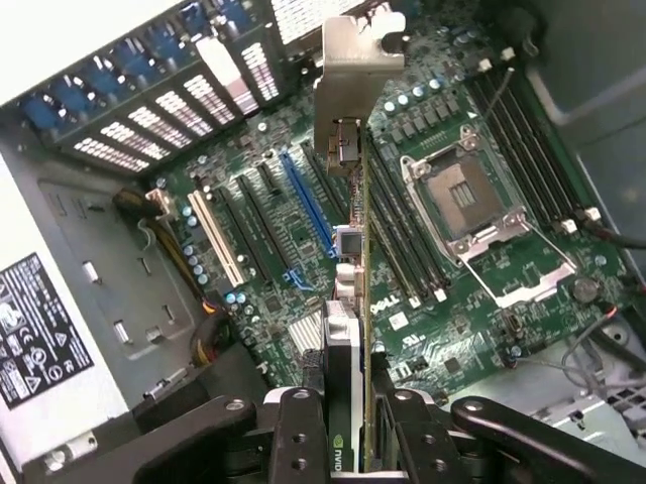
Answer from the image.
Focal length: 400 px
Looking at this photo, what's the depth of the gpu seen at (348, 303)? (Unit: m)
0.148 m
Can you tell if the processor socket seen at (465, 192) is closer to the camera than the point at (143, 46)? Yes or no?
No
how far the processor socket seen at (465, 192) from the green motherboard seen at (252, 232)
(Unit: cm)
18.1 cm
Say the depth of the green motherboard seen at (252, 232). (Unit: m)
0.337 m
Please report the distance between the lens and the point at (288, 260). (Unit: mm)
330 mm
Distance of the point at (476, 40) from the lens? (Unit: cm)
32.7 cm
